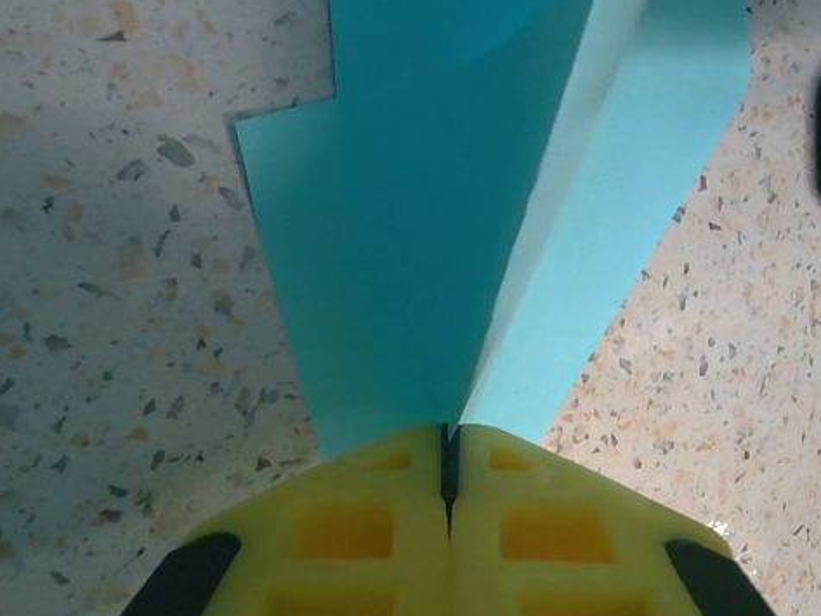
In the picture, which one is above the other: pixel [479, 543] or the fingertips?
In the picture, the fingertips are above pixel [479, 543].

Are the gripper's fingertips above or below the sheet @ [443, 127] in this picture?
The gripper's fingertips appear below the sheet @ [443, 127] in the picture.

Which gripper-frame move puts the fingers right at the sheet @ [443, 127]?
0.1 inches to the left, 1.4 inches up and 1.4 inches forward from the fingertips.

